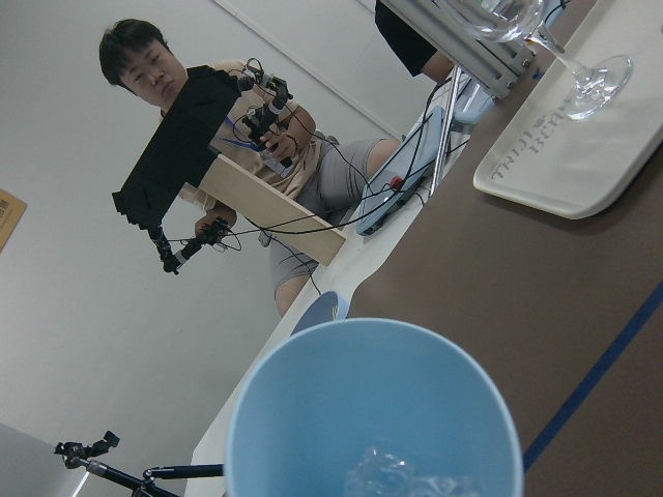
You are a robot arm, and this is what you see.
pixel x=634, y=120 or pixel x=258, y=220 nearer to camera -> pixel x=634, y=120
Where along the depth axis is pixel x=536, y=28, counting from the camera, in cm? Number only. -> 42.4
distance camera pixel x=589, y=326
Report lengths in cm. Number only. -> 31.6
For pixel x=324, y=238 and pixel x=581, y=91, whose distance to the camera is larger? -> pixel x=324, y=238
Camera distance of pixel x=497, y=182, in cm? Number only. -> 51.7
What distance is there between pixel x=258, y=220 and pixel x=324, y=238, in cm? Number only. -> 17.9
